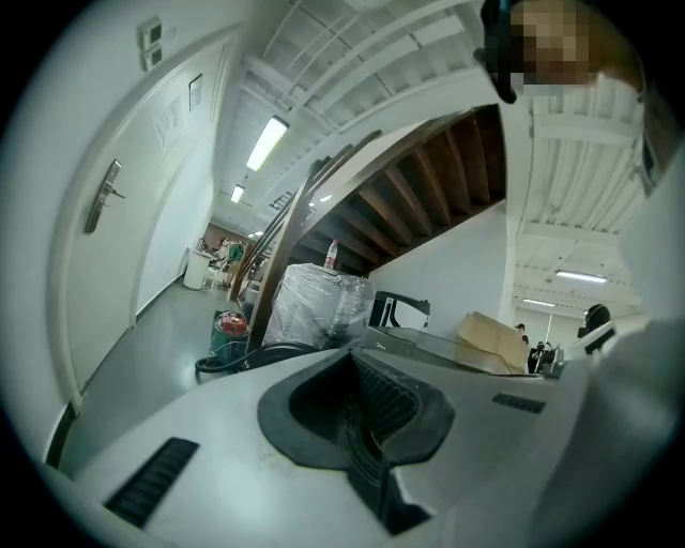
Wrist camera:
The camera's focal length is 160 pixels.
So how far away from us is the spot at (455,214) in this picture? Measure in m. Around 1.7 m
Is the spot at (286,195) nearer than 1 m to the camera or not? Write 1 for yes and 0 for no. 0
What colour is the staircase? Dark brown.
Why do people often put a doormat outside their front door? It lets people wipe dirt and water off their shoes before they come inside.
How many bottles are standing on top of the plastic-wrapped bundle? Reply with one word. One
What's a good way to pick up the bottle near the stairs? Grip it gently around the middle and lift it straight up so it doesn't tip over.
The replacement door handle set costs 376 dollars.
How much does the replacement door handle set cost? The replacement door handle set costs 376 dollars.
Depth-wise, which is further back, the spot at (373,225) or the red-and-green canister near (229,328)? The spot at (373,225)
